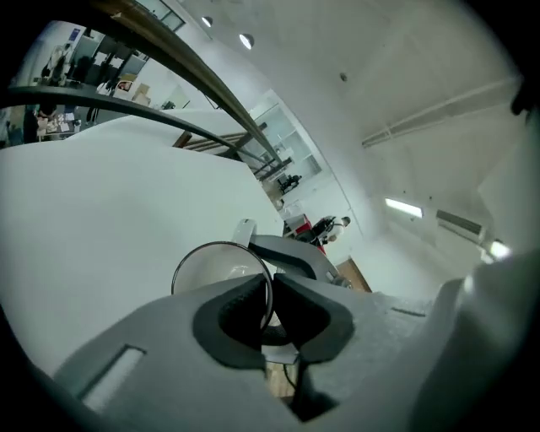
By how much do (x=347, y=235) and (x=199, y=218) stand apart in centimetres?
472.4

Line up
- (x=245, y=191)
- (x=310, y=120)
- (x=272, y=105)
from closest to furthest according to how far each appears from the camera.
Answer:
(x=245, y=191)
(x=310, y=120)
(x=272, y=105)

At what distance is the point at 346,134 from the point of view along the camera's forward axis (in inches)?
121.68

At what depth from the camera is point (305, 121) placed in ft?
10.57

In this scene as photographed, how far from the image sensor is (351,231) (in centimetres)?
392.8

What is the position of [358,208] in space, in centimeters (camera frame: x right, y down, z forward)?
(290.7, -18.0, 369.4)

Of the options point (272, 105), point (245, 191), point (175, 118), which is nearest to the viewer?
point (175, 118)

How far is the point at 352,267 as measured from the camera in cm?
365.7

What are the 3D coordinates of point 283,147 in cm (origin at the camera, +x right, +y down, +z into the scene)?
(49.6, -246.2, 434.2)

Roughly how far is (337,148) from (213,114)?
3387mm

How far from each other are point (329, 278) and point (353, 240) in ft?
16.04

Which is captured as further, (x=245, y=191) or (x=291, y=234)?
(x=291, y=234)

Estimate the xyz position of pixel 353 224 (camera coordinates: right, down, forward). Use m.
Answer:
(2.828, 0.358, 3.862)

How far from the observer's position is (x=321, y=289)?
0.233ft

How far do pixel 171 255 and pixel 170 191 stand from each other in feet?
0.54

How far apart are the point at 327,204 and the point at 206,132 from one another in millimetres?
3989

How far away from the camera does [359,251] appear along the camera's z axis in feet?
12.70

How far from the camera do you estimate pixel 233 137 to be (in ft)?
10.68

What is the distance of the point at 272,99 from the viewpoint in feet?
11.94

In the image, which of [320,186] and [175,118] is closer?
[175,118]

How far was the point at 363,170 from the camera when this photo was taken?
10.902 feet

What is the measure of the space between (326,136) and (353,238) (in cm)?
347.5

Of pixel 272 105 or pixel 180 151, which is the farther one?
pixel 272 105
